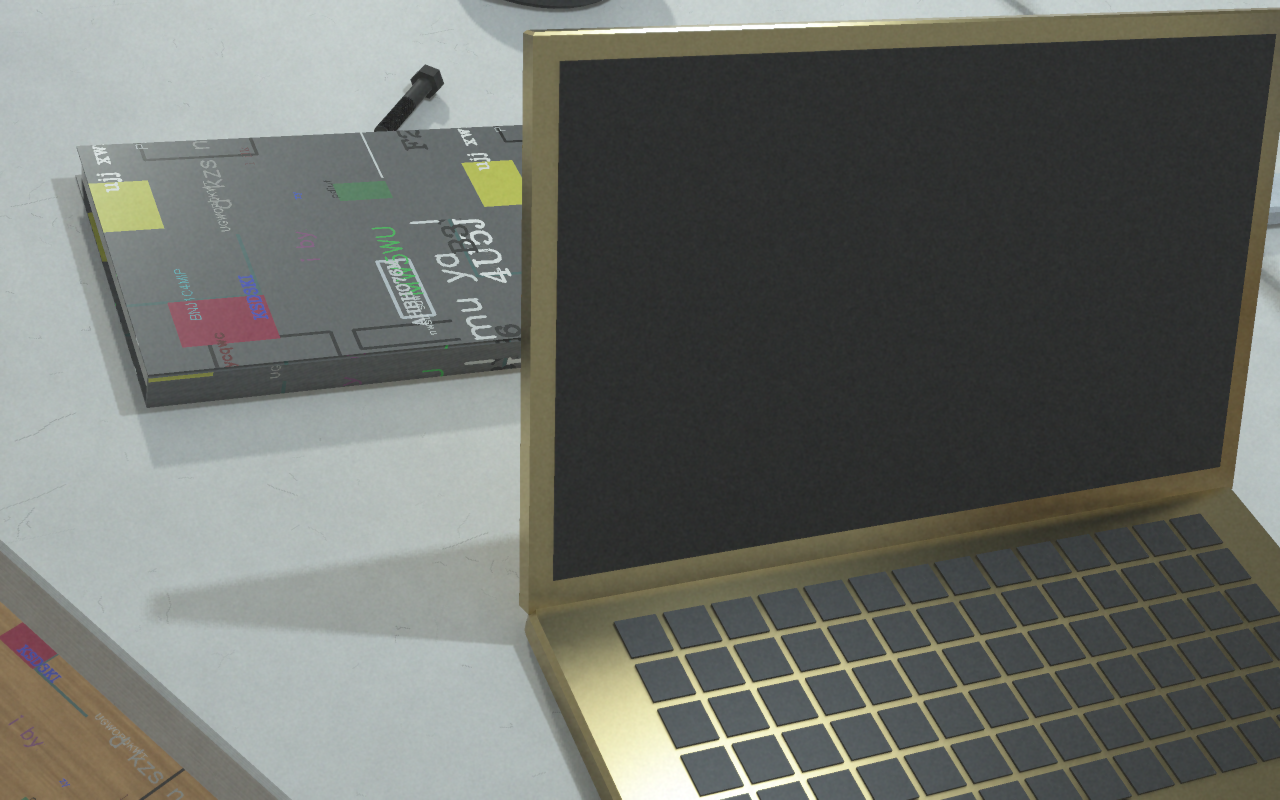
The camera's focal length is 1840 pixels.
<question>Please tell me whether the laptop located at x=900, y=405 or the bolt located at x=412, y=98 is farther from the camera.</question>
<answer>The bolt</answer>
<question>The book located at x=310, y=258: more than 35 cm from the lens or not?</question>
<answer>Yes</answer>
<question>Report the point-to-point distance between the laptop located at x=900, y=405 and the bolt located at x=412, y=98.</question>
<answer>Roughly 29.4 cm</answer>
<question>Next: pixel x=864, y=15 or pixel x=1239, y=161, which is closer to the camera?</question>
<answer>Pixel x=1239, y=161</answer>
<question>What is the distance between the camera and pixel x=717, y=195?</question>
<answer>Roughly 61.4 cm</answer>
